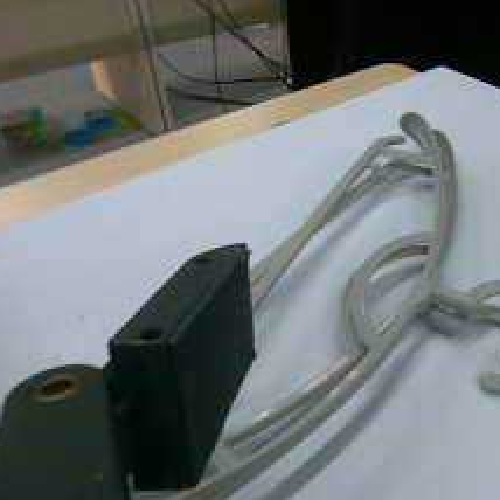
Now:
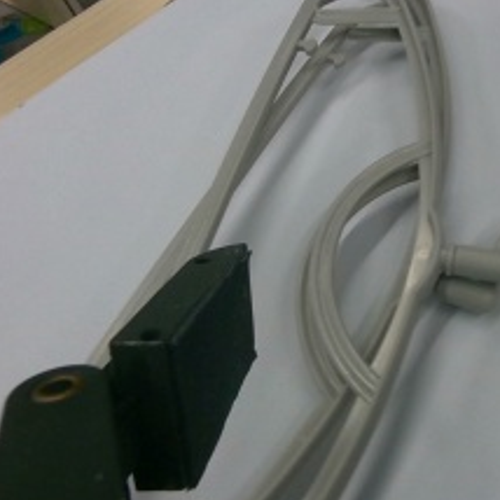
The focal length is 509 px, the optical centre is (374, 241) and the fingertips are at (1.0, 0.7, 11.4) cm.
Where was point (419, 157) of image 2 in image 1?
[431, 239]
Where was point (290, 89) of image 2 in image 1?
[357, 188]
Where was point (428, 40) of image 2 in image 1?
[449, 180]
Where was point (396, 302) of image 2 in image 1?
[400, 310]
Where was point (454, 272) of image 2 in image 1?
[440, 303]
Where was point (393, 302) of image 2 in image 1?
[399, 310]
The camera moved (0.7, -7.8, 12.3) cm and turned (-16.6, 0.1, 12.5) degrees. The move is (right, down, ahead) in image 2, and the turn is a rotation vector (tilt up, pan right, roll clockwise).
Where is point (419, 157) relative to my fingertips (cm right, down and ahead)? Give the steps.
Same point in image 1: (431, 239)
Lens distortion: small
With the camera's turn undone = (431, 239) rotated by (16.6, -0.1, -12.5) degrees = (414, 75)
Disparity in y = 75 − 157 = -82 px
Pixels from centre = 75 − 241 = -166 px
Depth = (focal length × move down − pixels from centre × move ahead) ÷ disparity = (509 × (-7.8) − (-166) × 12.3) ÷ (-82) = (-3970.2 − (-2041.8)) ÷ (-82) = -1928.4 ÷ (-82) = 23.5 cm
Right of the camera = (x − centre x) × depth ÷ focal length = (419 − 374) × 23.5 ÷ 509 = 2.1 cm
Down from the camera = (y − centre y) × depth ÷ focal length = (157 − 241) × 23.5 ÷ 509 = -3.9 cm
Offset = (right, down, depth) − fingertips = (2.1, -3.9, 23.5) − (1.0, 0.7, 11.4) = (1.1, -4.6, 12.1) cm
Between the fingers? no
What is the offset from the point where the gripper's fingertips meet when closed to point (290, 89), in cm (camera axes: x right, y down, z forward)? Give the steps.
Same point in image 1: (357, 188)
Lens distortion: small
With the camera's turn undone = (357, 188) rotated by (16.6, -0.1, -12.5) degrees = (326, 37)
Disparity in y = 37 − 89 = -52 px
Pixels from centre = 37 − 241 = -204 px
Depth = (focal length × move down − pixels from centre × move ahead) ÷ disparity = (509 × (-7.8) − (-204) × 12.3) ÷ (-52) = (-3970.2 − (-2509.2)) ÷ (-52) = -1461 ÷ (-52) = 28.1 cm
Right of the camera = (x − centre x) × depth ÷ focal length = (290 − 374) × 28.1 ÷ 509 = -4.6 cm
Down from the camera = (y − centre y) × depth ÷ focal length = (89 − 241) × 28.1 ÷ 509 = -8.4 cm
Offset = (right, down, depth) − fingertips = (-4.6, -8.4, 28.1) − (1.0, 0.7, 11.4) = (-5.6, -9.1, 16.7) cm
Between the fingers? no
